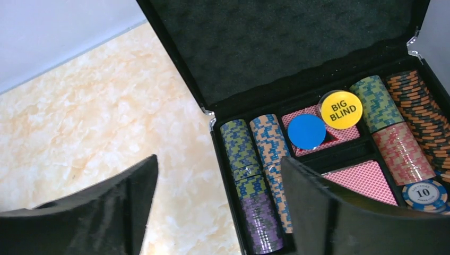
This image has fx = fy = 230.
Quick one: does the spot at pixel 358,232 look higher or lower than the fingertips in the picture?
lower
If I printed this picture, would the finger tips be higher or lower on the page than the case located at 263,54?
lower
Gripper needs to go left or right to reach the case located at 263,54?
right
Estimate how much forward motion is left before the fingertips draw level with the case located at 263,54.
181 millimeters
